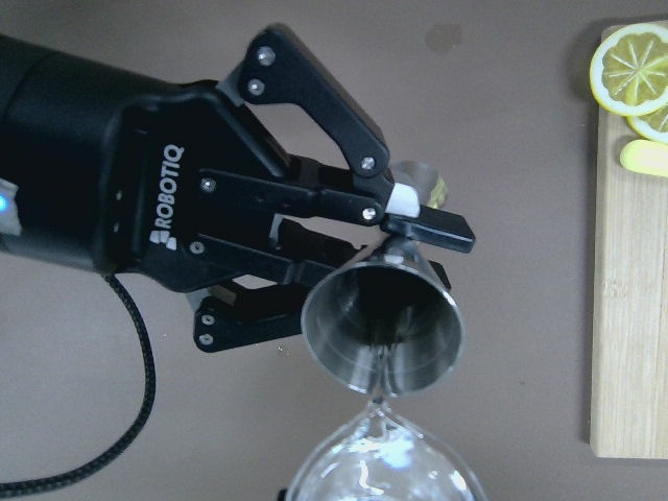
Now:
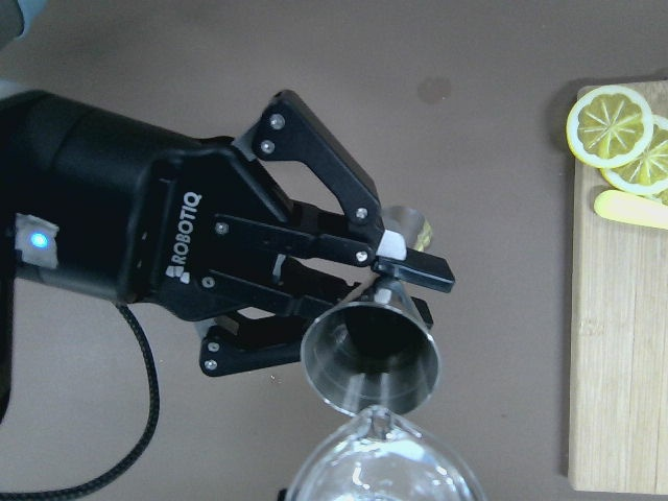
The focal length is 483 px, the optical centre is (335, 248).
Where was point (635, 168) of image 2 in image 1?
[665, 115]
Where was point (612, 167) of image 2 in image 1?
[639, 115]
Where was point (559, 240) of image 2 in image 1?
[581, 197]
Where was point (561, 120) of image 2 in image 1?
[583, 65]
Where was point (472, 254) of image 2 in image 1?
[487, 214]
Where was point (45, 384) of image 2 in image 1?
[47, 363]
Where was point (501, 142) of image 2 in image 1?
[518, 92]
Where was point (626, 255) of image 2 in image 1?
[654, 210]
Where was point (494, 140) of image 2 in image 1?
[510, 90]
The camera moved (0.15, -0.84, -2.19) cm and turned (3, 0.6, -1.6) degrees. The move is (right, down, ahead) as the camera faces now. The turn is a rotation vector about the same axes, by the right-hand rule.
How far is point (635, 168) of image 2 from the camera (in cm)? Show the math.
Match in image 1: (665, 115)
Lens distortion: small
Without the rotation = (665, 115) rotated by (-3, -0.6, 1.6) degrees = (657, 152)
Shift in x = 657 - 635 = 22 px
Pixels from centre = 657 - 335 = 322 px
Depth = (focal length * move right - pixels from centre * move ahead) / shift = (483 * 0.15 - 322 * (-2.19)) / 22 = (72.45 - (-705.18)) / 22 = 777.63 / 22 = 35.3 cm
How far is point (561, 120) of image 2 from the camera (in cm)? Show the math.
Match in image 1: (583, 65)
Lens distortion: small
Without the rotation = (583, 65) rotated by (-3, -0.6, 1.6) degrees = (577, 101)
Shift in y = 101 - 120 = -19 px
Pixels from centre = 101 - 248 = -147 px
Depth = (focal length * move down - pixels from centre * move ahead) / shift = (483 * (-0.84) - (-147) * (-2.19)) / (-19) = (-405.72 - 321.93) / (-19) = -727.65 / (-19) = 38.3 cm
